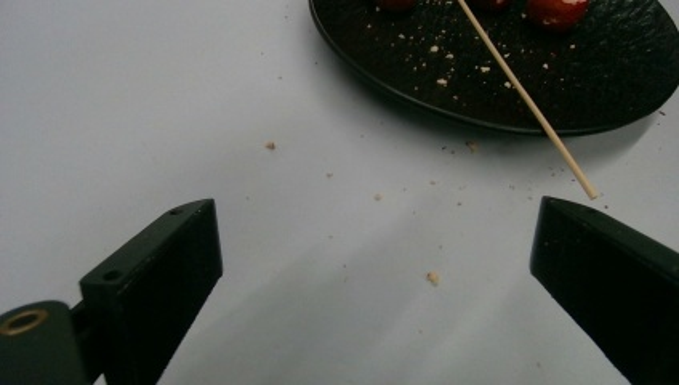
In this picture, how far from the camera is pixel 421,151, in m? 0.168 metres.
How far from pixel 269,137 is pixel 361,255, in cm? 7.3 centimetres.
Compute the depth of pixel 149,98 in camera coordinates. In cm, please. 17.8 centimetres.
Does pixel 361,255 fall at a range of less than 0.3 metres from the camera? Yes.
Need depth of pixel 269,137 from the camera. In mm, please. 168 millimetres.
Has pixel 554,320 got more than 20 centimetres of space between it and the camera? No.
